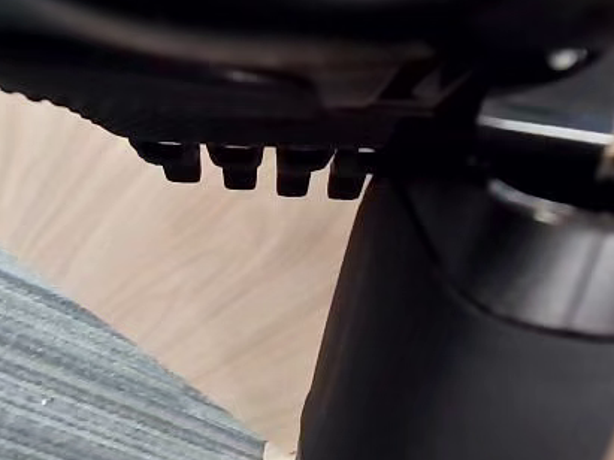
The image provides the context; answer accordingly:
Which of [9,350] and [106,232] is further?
[9,350]

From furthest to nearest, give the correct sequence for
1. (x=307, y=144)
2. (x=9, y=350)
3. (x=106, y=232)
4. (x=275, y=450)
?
1. (x=275, y=450)
2. (x=9, y=350)
3. (x=106, y=232)
4. (x=307, y=144)

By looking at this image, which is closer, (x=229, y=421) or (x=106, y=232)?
(x=106, y=232)

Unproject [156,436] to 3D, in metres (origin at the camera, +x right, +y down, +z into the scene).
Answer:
(-0.159, 0.218, 0.462)

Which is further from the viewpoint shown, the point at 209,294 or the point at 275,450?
the point at 275,450

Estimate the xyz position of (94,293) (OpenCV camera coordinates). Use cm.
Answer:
(-19.6, 5.8, 39.9)

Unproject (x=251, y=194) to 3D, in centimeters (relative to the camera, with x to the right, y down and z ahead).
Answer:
(-3.2, -2.1, 25.6)

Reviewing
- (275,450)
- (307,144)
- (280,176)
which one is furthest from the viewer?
(275,450)

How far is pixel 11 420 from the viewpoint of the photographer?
389mm

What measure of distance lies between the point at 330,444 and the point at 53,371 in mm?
457

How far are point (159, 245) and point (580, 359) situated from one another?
0.995 ft

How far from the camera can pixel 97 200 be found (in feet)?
1.00

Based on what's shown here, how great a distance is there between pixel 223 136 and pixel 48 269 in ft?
1.29

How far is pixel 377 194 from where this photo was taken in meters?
0.06

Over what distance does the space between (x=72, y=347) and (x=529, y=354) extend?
0.49 meters

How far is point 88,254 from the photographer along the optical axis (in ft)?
1.17

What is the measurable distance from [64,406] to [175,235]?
0.25 meters

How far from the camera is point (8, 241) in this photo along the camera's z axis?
38.3 cm

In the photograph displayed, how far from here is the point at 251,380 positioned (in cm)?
41.0

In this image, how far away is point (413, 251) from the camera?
0.168 ft

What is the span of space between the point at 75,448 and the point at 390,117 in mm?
477

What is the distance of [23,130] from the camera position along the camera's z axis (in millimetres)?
281

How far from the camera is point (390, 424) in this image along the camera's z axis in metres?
0.05
